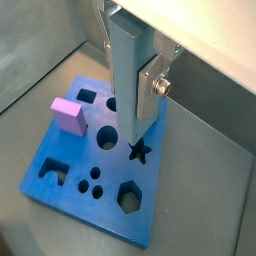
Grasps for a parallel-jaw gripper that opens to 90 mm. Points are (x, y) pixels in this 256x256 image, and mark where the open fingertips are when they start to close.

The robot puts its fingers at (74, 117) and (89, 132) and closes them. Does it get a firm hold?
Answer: No

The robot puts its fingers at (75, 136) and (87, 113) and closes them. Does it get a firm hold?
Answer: Yes

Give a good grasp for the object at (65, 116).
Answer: [[48, 130], [89, 109]]

